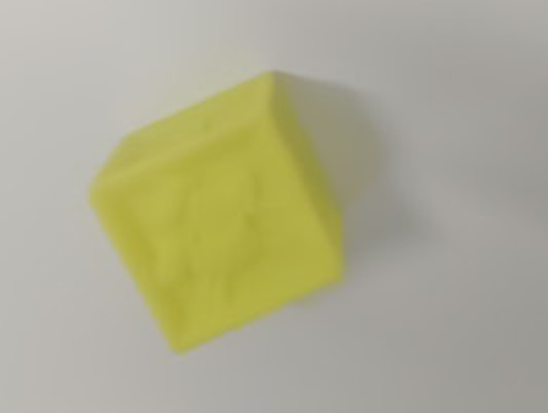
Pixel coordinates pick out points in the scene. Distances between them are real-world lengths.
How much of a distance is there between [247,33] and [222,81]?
0.65 inches

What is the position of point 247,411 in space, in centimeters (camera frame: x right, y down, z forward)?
(-0.9, 6.8, 35.3)

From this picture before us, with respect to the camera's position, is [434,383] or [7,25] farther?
[434,383]

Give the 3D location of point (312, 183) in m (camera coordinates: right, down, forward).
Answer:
(0.011, -0.006, 0.295)

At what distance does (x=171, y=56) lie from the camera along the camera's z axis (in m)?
0.316

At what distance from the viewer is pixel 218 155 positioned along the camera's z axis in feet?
0.904

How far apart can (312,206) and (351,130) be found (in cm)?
5.0

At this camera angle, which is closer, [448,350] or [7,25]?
[7,25]

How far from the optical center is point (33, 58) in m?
0.317

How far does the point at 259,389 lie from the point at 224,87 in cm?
10.3

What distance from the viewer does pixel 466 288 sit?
1.110 ft

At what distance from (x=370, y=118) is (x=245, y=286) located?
71 millimetres

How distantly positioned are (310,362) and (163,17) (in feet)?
0.403

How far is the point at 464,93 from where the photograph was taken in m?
0.318

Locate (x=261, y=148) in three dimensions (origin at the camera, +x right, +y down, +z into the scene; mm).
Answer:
(-3, -15, 274)

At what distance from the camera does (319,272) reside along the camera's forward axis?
0.928ft

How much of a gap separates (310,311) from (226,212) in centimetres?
7.4

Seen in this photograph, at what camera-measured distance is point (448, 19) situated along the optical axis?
0.311m

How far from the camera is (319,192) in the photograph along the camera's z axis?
299 millimetres

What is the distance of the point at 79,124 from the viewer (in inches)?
12.73
